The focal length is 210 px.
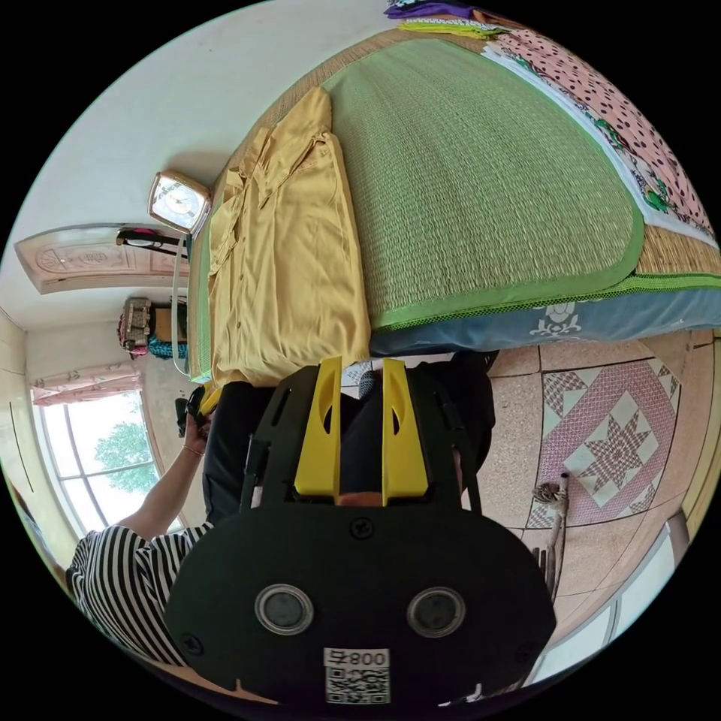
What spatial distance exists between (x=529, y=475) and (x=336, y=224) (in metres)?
0.832

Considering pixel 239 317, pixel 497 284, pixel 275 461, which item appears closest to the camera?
pixel 275 461

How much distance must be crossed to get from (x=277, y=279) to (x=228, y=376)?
0.275m

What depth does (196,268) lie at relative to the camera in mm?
736

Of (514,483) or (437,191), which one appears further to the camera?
(514,483)

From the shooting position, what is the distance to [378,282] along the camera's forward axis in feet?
0.598

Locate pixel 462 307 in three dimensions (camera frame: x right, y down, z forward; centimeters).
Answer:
(7.6, -4.2, 14.0)

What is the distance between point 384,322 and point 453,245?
8.6 cm

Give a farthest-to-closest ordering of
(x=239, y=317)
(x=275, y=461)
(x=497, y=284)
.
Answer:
(x=239, y=317) → (x=497, y=284) → (x=275, y=461)

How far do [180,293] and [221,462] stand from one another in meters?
2.144

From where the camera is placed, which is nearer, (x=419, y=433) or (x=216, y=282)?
(x=419, y=433)

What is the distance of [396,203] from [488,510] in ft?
3.006

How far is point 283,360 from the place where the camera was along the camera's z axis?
11.38 inches

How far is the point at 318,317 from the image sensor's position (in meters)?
0.229

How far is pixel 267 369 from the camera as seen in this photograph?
33.5cm

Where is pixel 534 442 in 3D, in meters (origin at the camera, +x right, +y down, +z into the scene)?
(0.544, 0.238, 0.490)

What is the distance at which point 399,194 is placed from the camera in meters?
0.159

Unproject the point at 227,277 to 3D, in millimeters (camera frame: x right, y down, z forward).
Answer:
(-333, -224, 448)

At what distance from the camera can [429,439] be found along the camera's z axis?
73 mm

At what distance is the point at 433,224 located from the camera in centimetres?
14.4

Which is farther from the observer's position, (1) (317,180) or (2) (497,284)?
(1) (317,180)

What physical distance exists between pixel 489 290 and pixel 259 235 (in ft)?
1.288

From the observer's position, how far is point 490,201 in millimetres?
115
